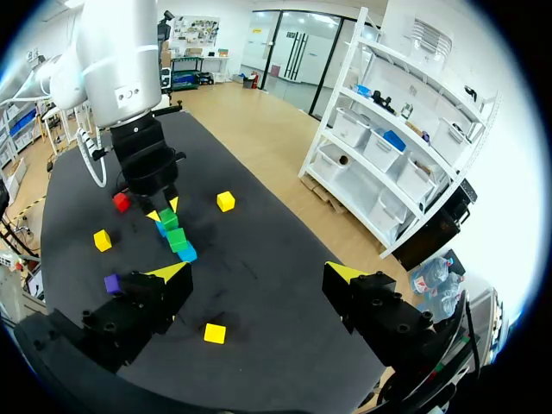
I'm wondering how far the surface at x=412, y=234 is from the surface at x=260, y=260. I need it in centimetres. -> 132.8
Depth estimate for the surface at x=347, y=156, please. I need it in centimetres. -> 129.7
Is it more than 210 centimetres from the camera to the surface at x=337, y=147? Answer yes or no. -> No.
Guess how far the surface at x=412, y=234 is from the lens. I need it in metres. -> 1.031
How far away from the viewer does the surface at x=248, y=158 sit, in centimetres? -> 176.0
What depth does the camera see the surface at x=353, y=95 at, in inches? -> 41.5
